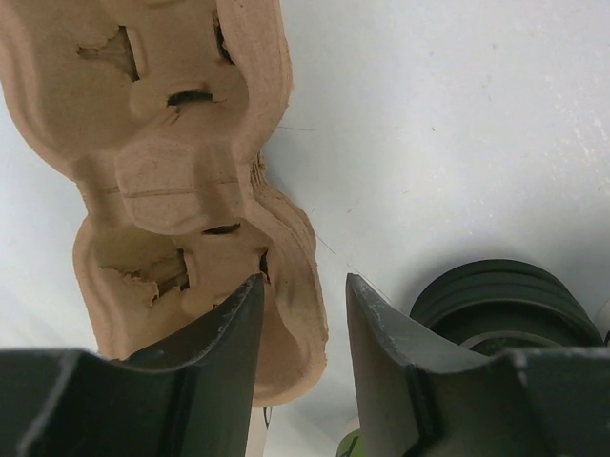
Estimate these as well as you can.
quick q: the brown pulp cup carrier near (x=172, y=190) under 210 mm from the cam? yes
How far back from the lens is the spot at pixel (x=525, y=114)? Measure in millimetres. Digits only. 165
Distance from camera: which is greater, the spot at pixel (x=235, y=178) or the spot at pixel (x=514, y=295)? spot at pixel (x=514, y=295)
